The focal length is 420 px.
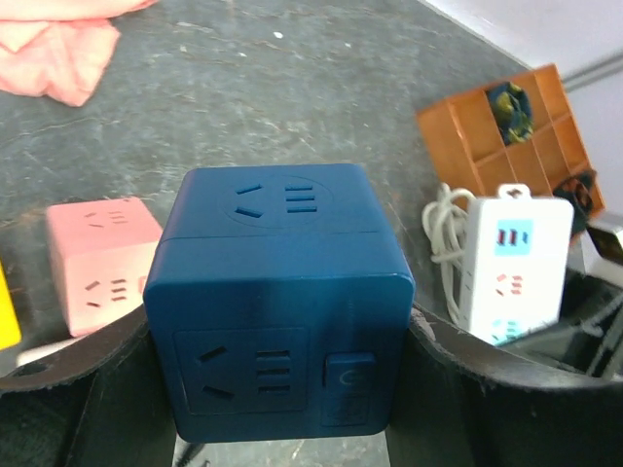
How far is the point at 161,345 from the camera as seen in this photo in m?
0.095

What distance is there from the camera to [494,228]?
0.360 meters

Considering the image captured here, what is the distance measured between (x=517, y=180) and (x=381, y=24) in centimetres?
27.0

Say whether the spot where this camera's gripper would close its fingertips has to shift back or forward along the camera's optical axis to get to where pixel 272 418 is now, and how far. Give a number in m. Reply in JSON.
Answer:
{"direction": "back", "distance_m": 0.037}

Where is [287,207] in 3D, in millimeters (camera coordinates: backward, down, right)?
(-113, -7, -7)

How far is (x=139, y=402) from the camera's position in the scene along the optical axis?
0.088m

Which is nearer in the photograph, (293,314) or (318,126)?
(293,314)

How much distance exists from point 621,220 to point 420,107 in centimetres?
26.1

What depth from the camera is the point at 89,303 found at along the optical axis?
0.230 m

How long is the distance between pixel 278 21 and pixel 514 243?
31.2cm

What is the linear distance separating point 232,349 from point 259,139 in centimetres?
31.7

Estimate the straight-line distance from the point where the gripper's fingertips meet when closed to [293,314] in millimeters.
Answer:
57

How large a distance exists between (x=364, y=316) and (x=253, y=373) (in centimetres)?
3.1

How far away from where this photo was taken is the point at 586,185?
64.7 centimetres

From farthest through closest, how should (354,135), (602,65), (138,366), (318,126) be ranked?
(602,65) → (354,135) → (318,126) → (138,366)

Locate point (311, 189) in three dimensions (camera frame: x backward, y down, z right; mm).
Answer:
(-123, -13, 0)

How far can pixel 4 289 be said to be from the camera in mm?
213

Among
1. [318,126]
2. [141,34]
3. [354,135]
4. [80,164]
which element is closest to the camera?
[80,164]

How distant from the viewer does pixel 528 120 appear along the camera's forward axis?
1.949 feet

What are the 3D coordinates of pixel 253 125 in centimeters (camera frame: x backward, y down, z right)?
(-38.9, -10.1, -5.5)

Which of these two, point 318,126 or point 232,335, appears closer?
point 232,335

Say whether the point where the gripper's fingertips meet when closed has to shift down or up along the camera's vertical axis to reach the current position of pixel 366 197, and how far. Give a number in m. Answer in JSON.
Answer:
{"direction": "up", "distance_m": 0.029}

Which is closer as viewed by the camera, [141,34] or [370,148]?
[141,34]

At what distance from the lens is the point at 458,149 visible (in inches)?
20.20

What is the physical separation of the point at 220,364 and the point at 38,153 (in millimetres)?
261

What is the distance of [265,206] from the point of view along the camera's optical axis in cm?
11.2

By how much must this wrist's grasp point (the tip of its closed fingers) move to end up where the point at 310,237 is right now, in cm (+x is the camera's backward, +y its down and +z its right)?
(4.8, -1.8, 1.0)
